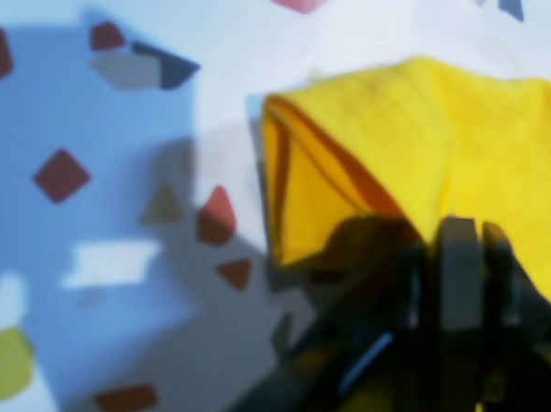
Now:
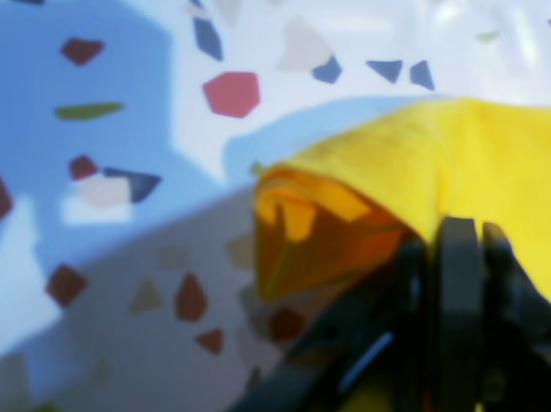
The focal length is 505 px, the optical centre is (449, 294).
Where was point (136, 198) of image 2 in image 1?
[167, 84]
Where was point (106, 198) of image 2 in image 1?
[129, 77]
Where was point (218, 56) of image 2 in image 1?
out of view
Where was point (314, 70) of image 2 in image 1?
out of view
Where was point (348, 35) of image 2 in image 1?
out of view
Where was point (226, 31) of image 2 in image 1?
out of view
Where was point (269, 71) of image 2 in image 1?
out of view
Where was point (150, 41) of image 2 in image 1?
out of view
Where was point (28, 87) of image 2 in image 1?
out of view
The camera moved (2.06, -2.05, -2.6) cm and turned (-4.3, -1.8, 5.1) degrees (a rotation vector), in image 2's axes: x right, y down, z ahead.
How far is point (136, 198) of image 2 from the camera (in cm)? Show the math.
Match in image 1: (167, 84)
Lens distortion: small
Corrected for the turn = (167, 84) rotated by (4.3, 1.8, -5.1) degrees = (159, 68)
Parallax in y = 68 - 198 = -130 px
Pixels from centre = 68 - 294 = -226 px
Depth = (focal length × move down - pixels from centre × move ahead) / parallax = (505 × (-2.05) - (-226) × (-2.6)) / (-130) = (-1035.25 - 587.6) / (-130) = -1622.85 / (-130) = 12.5 cm
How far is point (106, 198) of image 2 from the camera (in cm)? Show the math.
Match in image 1: (129, 77)
Lens distortion: small
Corrected for the turn = (129, 77) rotated by (4.3, 1.8, -5.1) degrees = (121, 65)
Parallax in y = 65 - 198 = -133 px
Pixels from centre = 65 - 294 = -229 px
Depth = (focal length × move down - pixels from centre × move ahead) / parallax = (505 × (-2.05) - (-229) × (-2.6)) / (-133) = (-1035.25 - 595.4) / (-133) = -1630.65 / (-133) = 12.3 cm
